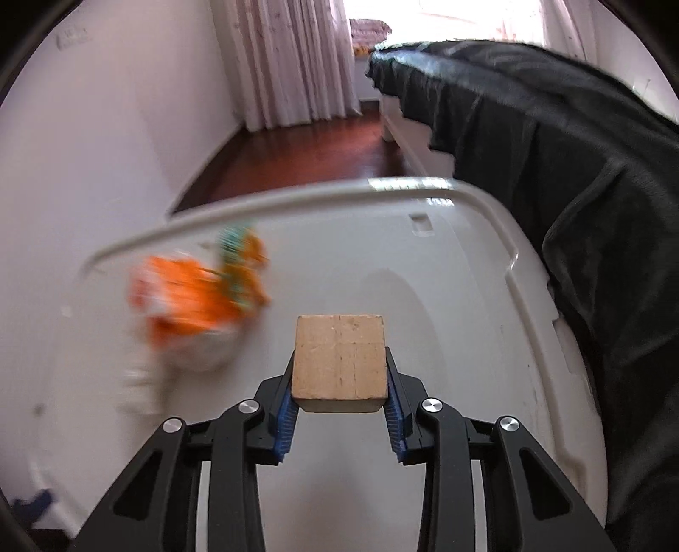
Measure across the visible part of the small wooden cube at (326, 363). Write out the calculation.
Physical size: about 3.3 cm
Edges: (293, 363), (385, 363)
Size in the image = 385 - 293 = 92 px
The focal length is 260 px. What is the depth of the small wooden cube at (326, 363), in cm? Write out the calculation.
Depth = focal length * physical size / size in the image = 260 * 3.3 / 92 = 9.3 cm
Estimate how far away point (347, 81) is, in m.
1.319
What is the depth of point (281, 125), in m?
1.521
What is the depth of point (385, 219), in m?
0.245
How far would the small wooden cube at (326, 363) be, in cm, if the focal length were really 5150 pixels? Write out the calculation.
Depth = focal length * physical size / size in the image = 5150 * 3.3 / 92 = 184.7 cm
